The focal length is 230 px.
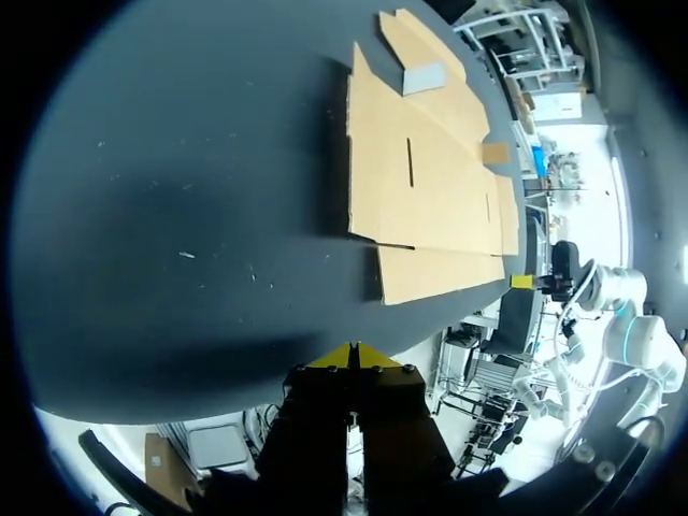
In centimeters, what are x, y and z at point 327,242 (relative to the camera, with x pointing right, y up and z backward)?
(-1.4, 1.2, -12.1)

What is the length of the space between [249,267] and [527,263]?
1.219m

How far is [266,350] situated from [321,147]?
11.3 cm

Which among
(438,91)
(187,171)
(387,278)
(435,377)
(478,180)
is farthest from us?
(435,377)

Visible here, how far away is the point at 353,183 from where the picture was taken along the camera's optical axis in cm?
10.5

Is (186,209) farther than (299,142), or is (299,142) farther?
(299,142)

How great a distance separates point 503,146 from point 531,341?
158.78 inches

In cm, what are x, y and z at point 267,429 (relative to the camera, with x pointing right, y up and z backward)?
(-35.2, -66.9, -69.4)

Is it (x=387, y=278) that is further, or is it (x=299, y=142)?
(x=387, y=278)

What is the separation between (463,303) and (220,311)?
24.2 cm

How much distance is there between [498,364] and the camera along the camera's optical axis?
1.494 meters

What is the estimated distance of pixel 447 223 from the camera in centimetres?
20.3

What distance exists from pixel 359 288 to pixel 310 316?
1.43 inches

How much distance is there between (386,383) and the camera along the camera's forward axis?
0.216 ft

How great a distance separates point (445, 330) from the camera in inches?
62.92

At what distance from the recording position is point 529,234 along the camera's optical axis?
877mm

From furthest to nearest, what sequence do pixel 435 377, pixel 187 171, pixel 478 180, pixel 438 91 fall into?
1. pixel 435 377
2. pixel 478 180
3. pixel 438 91
4. pixel 187 171

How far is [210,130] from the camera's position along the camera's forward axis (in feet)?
0.249

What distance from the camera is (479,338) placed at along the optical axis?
1.551 metres

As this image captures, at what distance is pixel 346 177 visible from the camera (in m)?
0.127

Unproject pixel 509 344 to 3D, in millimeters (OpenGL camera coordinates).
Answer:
(853, -435, -975)

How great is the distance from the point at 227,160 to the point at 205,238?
37 millimetres

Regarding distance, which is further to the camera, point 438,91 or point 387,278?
point 438,91
